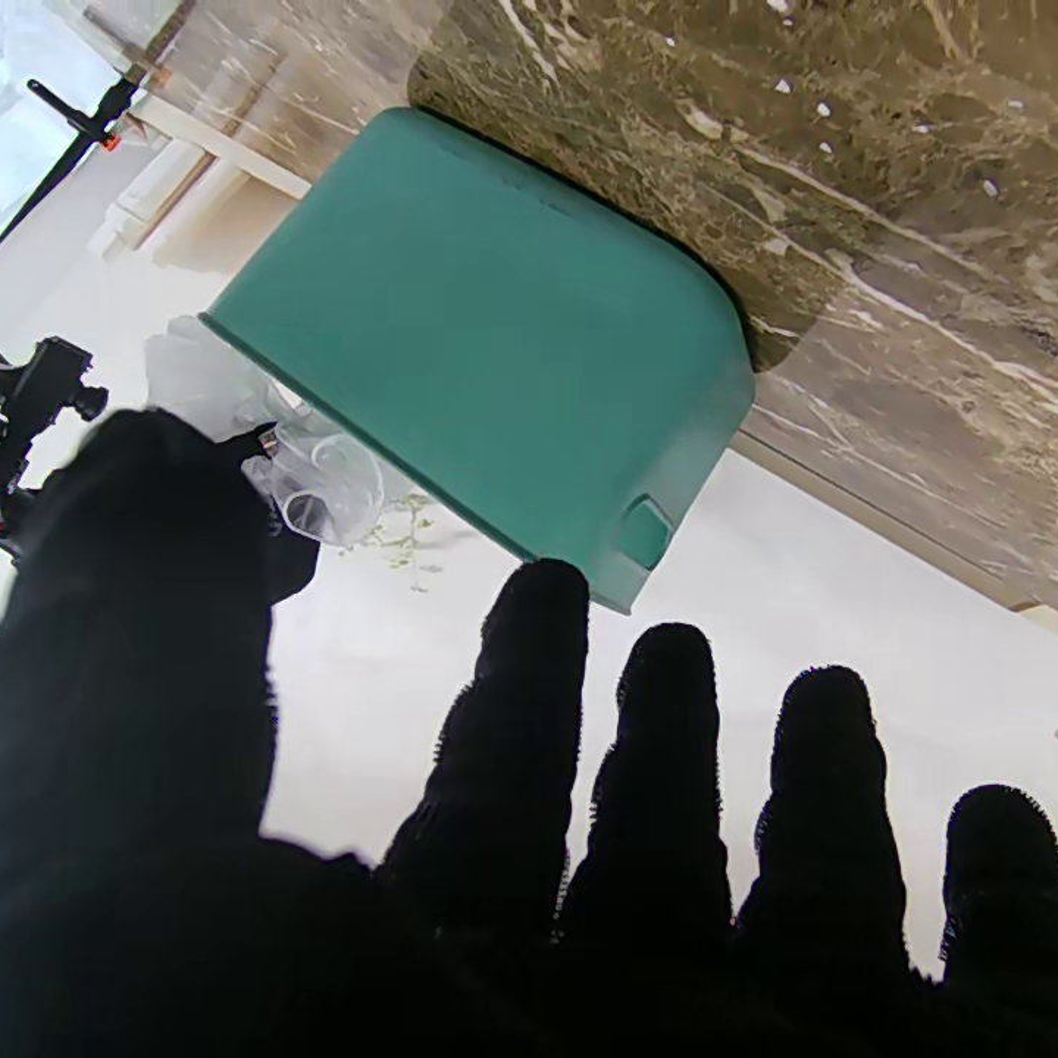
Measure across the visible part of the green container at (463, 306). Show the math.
Physical span: about 14.4 cm
Edges: (408, 473), (598, 203)
Apparent span = sqrt((598 - 408)^2 + (473 - 203)^2) = 330 px
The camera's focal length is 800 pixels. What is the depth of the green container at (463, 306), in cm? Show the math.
Distance = focal length * physical span / apparent span = 800 * 14.4 / 330 = 34.9 cm
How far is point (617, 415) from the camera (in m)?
0.338
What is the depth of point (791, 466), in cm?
56.0
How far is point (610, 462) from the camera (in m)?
0.341
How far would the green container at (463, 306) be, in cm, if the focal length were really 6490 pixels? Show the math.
Distance = focal length * physical span / apparent span = 6490 * 14.4 / 330 = 283.2 cm
